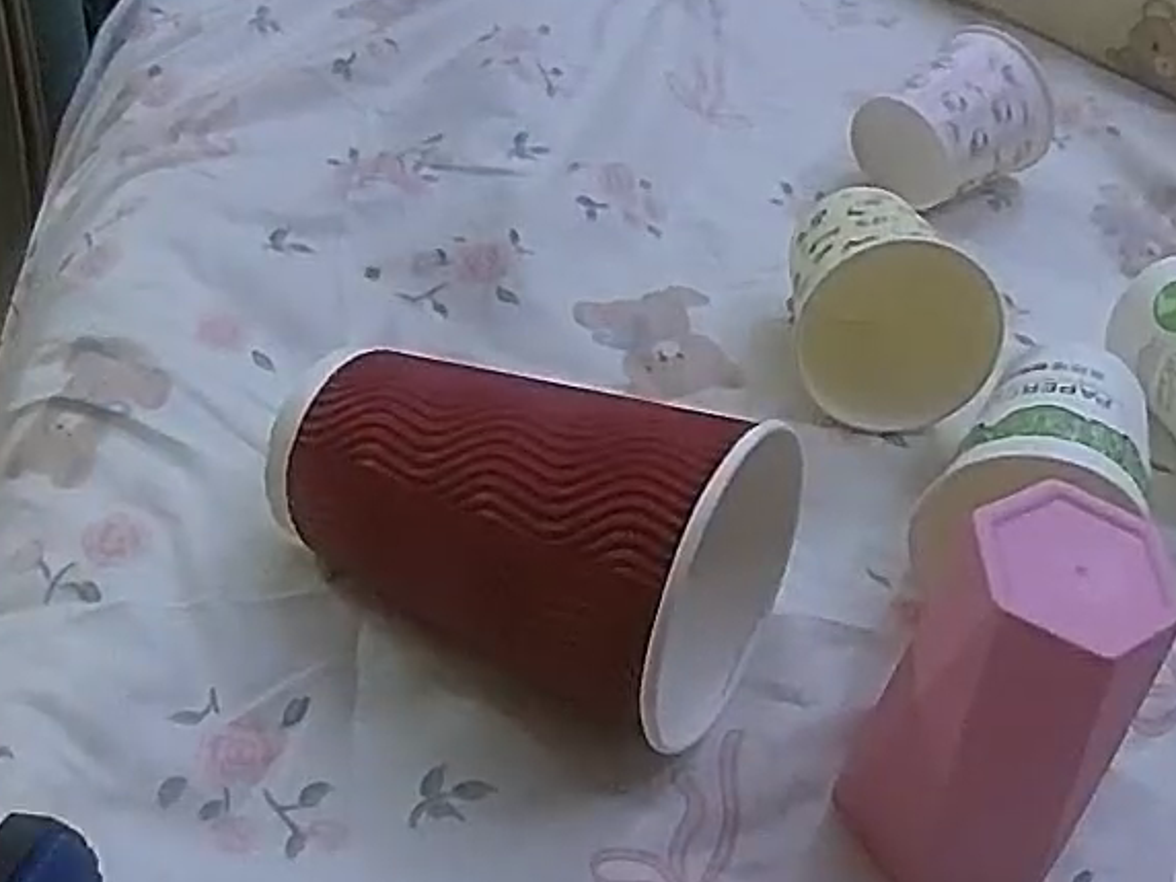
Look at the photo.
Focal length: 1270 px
In a mirrored copy of this image, which would be further left, the pink faceted cup near x=1004, y=710 or the red ribbed paper cup near x=535, y=541?
The pink faceted cup
If you crop this photo a little at a time from the top edge, which of the red ribbed paper cup near x=535, y=541 or the pink faceted cup near x=1004, y=710 gets cut off first?
The red ribbed paper cup
